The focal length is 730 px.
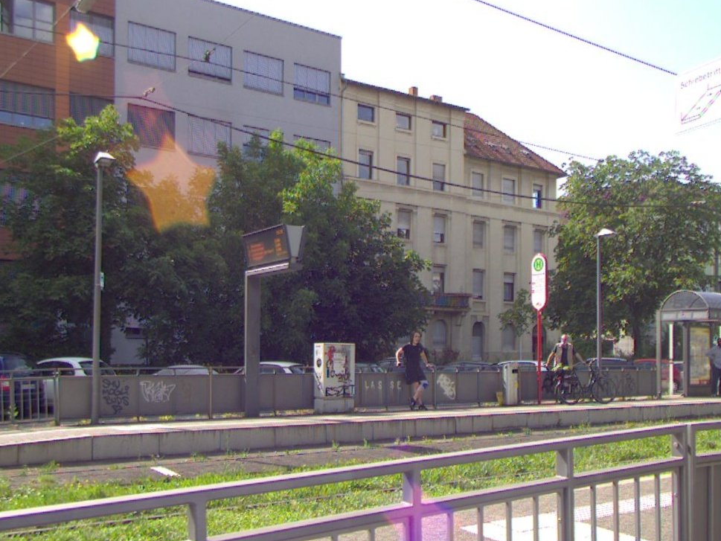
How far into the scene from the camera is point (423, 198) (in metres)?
50.7

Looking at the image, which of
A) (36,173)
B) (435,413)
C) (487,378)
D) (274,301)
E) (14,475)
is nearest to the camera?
(14,475)

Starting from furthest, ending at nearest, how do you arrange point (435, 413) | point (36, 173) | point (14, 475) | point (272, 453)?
point (36, 173), point (435, 413), point (272, 453), point (14, 475)

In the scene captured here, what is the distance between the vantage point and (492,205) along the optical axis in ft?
181

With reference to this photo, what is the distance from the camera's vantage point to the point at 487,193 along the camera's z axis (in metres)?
55.2

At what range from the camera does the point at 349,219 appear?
2897cm

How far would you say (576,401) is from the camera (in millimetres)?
16684

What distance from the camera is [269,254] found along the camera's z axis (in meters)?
13.5

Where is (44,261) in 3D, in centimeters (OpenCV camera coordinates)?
(-1058, -28, 2415)

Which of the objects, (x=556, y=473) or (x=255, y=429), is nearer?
(x=556, y=473)

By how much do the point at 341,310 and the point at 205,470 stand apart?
2136cm

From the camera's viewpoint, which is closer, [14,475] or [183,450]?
[14,475]

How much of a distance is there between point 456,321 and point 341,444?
4108cm

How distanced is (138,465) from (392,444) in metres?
4.07

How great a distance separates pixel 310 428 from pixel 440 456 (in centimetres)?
321

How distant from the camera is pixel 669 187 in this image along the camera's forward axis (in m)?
40.9

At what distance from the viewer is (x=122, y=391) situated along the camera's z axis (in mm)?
12936

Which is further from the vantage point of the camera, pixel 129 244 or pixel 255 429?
pixel 129 244

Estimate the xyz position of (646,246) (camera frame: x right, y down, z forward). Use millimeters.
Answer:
(15769, -1188, 41522)

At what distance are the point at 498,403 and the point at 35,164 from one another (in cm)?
1666

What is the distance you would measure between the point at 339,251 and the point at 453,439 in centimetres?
1698

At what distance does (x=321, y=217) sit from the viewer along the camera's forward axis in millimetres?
28688

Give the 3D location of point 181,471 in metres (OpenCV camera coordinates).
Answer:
(-2.20, 2.37, 8.76)
